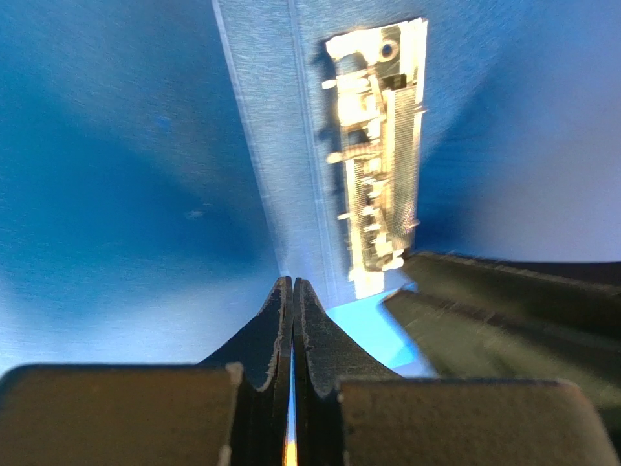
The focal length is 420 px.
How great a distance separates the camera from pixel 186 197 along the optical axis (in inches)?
5.23

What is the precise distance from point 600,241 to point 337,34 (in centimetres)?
19.3

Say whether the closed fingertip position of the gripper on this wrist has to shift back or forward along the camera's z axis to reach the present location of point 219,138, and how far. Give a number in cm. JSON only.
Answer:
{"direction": "back", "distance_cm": 2.5}

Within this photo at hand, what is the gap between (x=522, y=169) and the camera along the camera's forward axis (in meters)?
0.171

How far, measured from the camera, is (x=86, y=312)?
15.1 centimetres

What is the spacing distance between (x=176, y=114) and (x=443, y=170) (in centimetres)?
9.7

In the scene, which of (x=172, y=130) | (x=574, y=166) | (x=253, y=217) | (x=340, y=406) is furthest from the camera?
(x=574, y=166)

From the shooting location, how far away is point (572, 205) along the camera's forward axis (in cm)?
19.6

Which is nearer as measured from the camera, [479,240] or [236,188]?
[236,188]

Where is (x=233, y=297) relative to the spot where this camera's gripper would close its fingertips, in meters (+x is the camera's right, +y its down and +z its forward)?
(-0.025, 0.006, 0.020)

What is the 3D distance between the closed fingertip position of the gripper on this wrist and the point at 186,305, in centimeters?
4.7

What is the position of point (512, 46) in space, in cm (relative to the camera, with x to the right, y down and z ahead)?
(6.3, -5.8, 13.3)

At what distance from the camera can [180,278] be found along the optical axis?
15.4 centimetres

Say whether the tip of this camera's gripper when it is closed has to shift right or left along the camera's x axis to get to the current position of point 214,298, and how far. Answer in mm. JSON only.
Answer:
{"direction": "left", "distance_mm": 33}

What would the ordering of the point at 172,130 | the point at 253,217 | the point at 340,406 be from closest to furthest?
1. the point at 340,406
2. the point at 172,130
3. the point at 253,217

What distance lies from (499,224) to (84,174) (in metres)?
0.166

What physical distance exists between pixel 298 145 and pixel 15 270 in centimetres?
9.9

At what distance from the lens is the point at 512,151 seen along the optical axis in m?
0.163

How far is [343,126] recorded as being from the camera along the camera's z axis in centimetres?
13.1

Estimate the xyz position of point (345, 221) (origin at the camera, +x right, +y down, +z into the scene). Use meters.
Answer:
(0.013, -0.004, 0.157)

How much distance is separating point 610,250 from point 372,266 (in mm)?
150

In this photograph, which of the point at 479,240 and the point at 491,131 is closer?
the point at 491,131

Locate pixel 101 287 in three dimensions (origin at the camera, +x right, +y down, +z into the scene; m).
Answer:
(-0.074, 0.019, 0.146)

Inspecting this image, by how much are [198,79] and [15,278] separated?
90 mm

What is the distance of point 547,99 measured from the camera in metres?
0.151

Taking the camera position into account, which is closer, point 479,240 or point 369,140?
point 369,140

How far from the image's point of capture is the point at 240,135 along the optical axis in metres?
0.125
